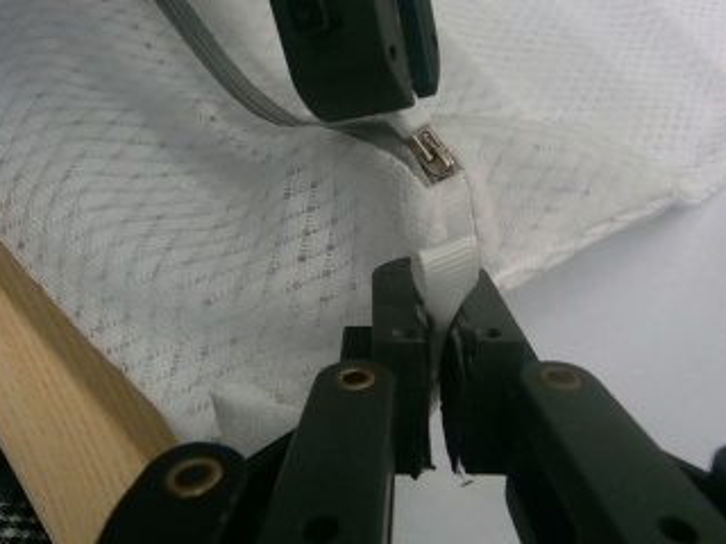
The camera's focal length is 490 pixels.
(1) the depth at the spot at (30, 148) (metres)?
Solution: 0.15 metres from the camera.
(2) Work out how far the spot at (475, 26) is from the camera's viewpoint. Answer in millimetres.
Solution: About 210 millimetres from the camera.
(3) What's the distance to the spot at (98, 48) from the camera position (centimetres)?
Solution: 16 centimetres, roughly.
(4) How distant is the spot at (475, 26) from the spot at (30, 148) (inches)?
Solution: My estimate is 7 inches.
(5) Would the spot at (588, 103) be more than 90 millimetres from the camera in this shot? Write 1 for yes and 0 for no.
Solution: 1
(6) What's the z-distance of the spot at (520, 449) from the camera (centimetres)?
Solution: 7 centimetres or so.
